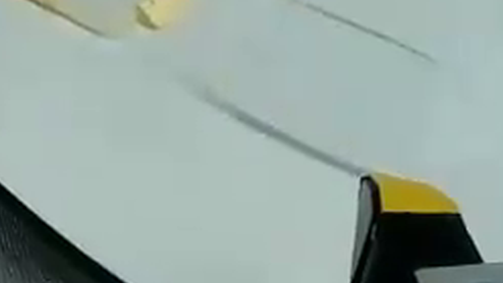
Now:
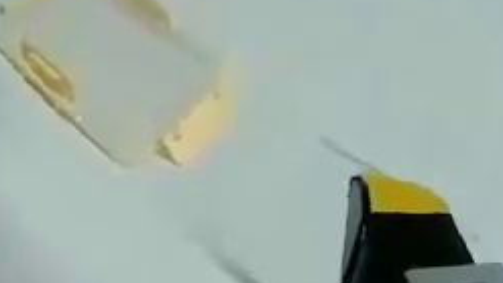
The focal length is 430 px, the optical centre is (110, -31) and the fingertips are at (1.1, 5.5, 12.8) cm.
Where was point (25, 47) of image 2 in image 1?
out of view
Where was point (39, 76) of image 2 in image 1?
out of view
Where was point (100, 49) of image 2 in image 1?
out of view
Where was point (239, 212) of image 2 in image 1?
[221, 59]
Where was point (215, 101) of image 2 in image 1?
out of view
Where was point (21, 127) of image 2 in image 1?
[7, 25]
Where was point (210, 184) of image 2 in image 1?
[190, 40]
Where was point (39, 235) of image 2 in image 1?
[40, 109]
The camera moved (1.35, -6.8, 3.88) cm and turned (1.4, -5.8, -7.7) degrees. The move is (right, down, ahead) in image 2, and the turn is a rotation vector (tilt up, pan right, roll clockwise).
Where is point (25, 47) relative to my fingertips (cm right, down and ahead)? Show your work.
Match in image 1: out of view, so can't triangulate
Depth ≈ 29.8 cm
Right of the camera ≈ -6.0 cm
Down from the camera ≈ 5.6 cm
Offset = (right, down, depth) − fingertips = (-6.0, 5.6, 29.8) − (1.1, 5.5, 12.8) = (-7.1, 0.1, 17.0) cm
Between the fingers? no
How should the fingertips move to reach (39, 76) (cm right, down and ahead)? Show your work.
Match in image 1: out of view, so can't triangulate
Depth ≈ 29.2 cm
Right of the camera ≈ -4.9 cm
Down from the camera ≈ 7.5 cm
Offset = (right, down, depth) − fingertips = (-4.9, 7.5, 29.2) − (1.1, 5.5, 12.8) = (-6.0, 2.0, 16.4) cm
Between the fingers? no
